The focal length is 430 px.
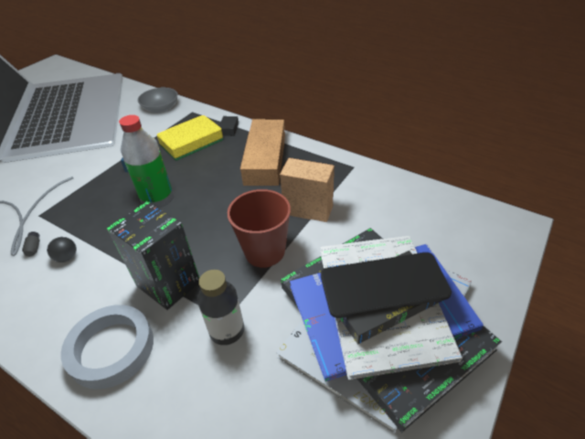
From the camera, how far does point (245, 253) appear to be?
0.647 metres

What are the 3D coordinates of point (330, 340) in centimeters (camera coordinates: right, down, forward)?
(4.6, 14.5, 51.3)

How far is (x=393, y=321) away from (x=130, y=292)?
38.1cm

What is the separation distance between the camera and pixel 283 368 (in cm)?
54.1

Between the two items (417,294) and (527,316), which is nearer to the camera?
(417,294)

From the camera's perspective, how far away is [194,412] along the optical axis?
50.9cm

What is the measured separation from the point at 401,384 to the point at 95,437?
35.1 centimetres

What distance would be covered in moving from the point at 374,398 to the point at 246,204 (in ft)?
1.063

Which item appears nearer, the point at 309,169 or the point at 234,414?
the point at 234,414

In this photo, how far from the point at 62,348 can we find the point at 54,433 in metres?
0.905

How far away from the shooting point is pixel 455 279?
0.607 meters

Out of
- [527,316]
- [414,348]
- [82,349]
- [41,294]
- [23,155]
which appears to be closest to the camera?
[414,348]

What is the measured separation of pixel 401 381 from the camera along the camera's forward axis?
0.484 m

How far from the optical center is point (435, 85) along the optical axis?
8.403 feet

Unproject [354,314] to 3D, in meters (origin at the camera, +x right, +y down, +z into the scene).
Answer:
(0.072, 0.110, 0.496)

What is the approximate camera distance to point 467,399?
0.499m

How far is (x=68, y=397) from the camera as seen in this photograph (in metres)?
0.532
